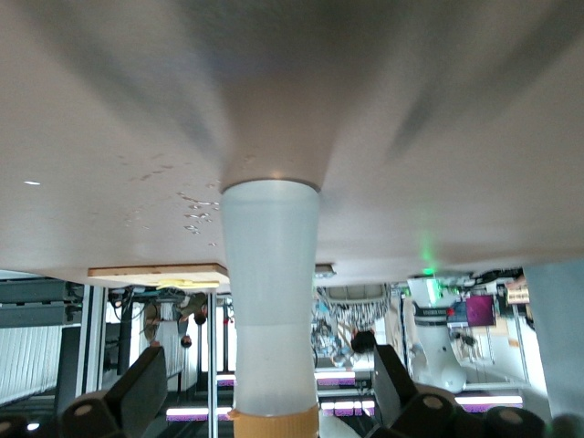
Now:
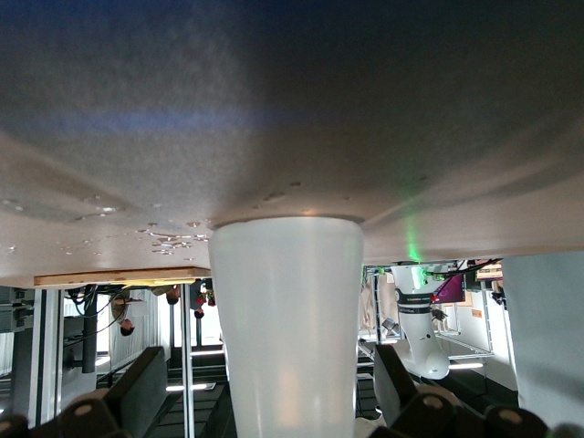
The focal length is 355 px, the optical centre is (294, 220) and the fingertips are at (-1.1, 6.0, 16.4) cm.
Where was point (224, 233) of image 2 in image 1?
[226, 196]
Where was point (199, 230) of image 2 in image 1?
[214, 195]
